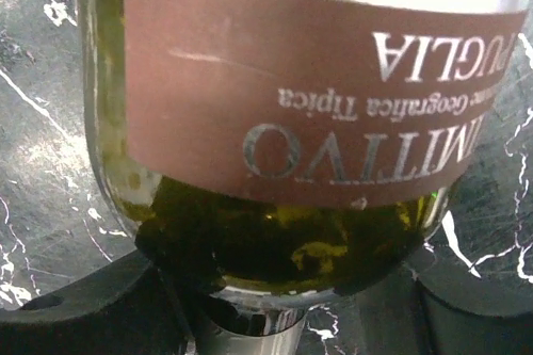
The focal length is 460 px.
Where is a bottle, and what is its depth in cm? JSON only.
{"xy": [303, 22], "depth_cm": 6.3}
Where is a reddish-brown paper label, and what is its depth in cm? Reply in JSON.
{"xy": [309, 100], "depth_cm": 6.8}
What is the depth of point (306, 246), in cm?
8.0
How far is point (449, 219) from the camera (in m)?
0.152
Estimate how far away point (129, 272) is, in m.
0.091
